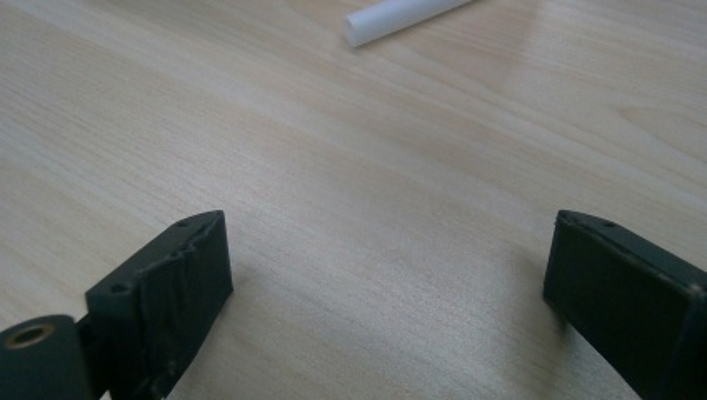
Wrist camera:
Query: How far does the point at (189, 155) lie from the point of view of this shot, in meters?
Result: I'd say 0.120 meters.
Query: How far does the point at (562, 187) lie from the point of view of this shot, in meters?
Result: I'd say 0.114 meters.
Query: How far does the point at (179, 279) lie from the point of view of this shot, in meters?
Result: I'd say 0.066 meters.
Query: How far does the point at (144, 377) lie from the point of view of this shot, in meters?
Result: I'd say 0.059 meters.
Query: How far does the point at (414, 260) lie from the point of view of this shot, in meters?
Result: I'd say 0.103 meters.
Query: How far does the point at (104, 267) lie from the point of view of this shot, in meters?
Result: I'd say 0.102 meters.
